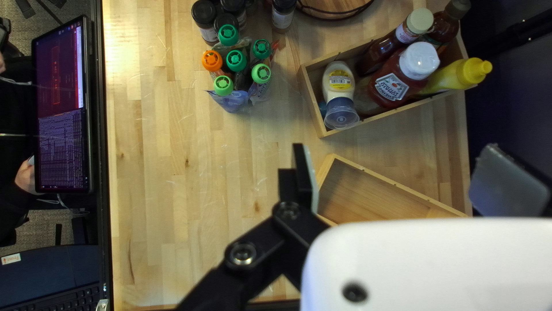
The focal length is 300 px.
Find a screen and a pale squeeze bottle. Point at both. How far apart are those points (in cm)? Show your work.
Screen: pixel (63, 110), depth ≈ 64.6 cm
Pale squeeze bottle: pixel (339, 86), depth ≈ 56.6 cm
Difference across the image ≈ 57.3 cm
Depth difference = 64.6 - 56.6 = 8.0 cm
Distance = sqrt(difference across the image^2 + depth difference^2) = sqrt(57.3^2 + 8.0^2) = 57.9 cm
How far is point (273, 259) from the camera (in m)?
0.098
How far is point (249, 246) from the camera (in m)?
0.097
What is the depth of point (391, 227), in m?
0.078
